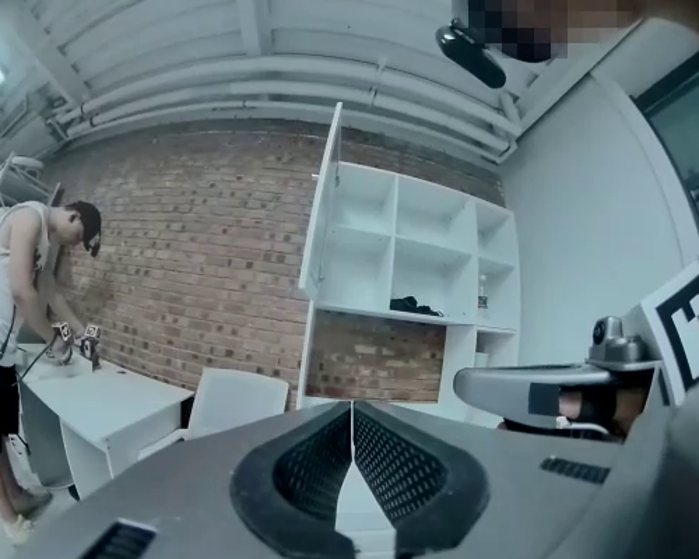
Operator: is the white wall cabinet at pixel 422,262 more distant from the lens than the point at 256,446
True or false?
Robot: true
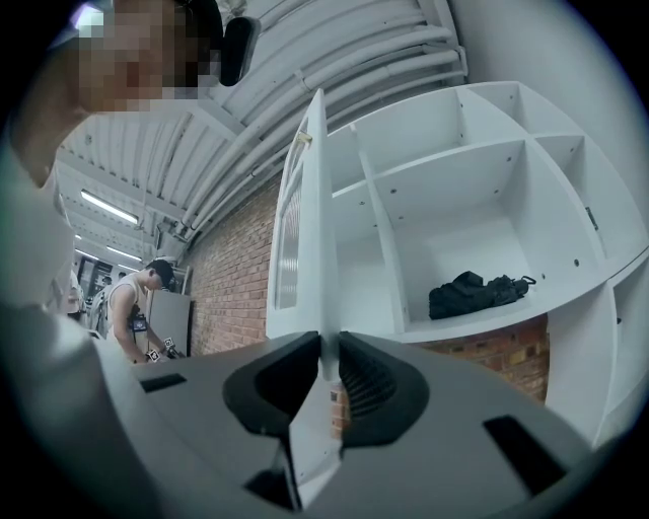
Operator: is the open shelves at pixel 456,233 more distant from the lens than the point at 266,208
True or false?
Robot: false
